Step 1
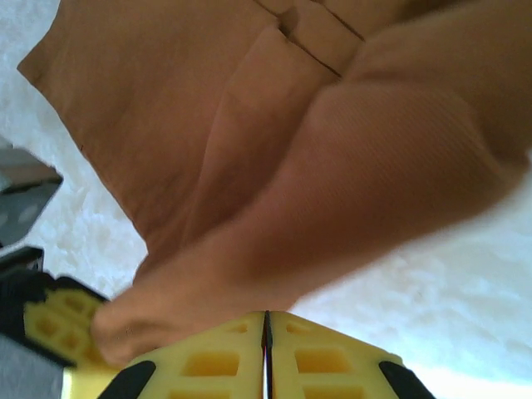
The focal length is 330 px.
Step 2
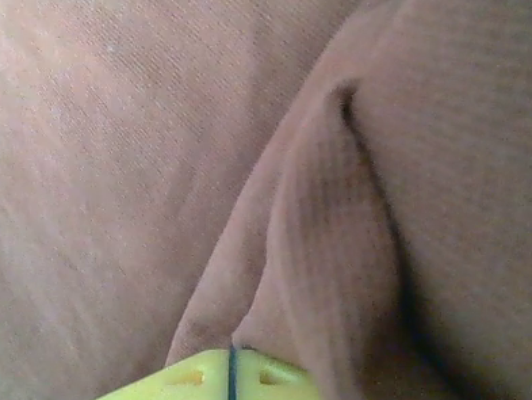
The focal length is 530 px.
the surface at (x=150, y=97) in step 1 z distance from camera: 28.3 centimeters
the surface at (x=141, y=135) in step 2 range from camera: 12.5 centimeters
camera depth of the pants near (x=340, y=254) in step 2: 7.4 centimeters
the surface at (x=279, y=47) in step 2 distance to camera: 9.8 centimeters
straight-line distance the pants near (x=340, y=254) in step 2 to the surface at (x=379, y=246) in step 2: 0.6 centimeters
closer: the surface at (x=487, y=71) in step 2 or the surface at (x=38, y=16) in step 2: the surface at (x=487, y=71) in step 2
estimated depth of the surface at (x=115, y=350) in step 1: 13.9 centimeters
